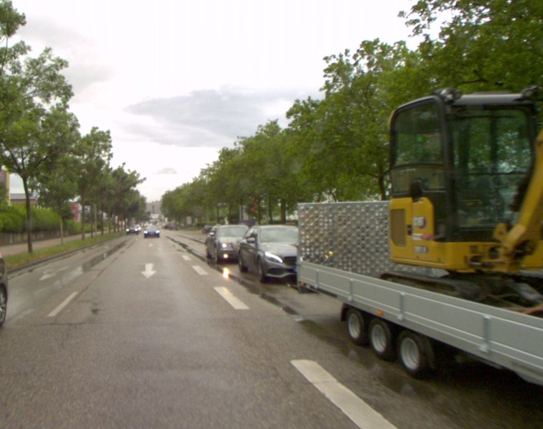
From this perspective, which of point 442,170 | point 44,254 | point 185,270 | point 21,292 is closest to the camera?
point 442,170

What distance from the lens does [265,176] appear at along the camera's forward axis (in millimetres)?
46767

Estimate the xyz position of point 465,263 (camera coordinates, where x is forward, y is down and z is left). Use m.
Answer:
(5.21, 0.49, -1.75)

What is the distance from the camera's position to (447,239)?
5.24m

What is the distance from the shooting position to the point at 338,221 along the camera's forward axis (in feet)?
26.1

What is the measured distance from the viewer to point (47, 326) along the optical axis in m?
7.10

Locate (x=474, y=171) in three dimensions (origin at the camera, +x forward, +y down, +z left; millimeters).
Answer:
(6583, -507, -2304)

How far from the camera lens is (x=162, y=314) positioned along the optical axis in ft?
27.2

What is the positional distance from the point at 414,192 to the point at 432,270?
970 millimetres

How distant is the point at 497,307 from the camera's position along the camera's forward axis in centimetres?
533

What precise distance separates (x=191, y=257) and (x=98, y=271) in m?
7.52

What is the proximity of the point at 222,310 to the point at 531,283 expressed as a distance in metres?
4.93

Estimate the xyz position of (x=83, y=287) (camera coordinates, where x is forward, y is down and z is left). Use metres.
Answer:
(11.79, 1.98, 5.12)

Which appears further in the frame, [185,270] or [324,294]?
[185,270]

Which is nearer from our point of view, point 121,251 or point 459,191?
point 459,191

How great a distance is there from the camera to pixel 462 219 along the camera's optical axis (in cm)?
557

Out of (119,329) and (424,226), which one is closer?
(424,226)

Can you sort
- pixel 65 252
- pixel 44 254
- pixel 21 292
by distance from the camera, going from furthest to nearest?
1. pixel 65 252
2. pixel 44 254
3. pixel 21 292

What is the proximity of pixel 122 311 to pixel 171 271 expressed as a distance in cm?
778

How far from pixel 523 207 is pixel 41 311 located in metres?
7.77

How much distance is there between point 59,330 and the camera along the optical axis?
6.78m

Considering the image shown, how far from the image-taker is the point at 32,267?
682 inches

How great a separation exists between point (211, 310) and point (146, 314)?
1.23 meters
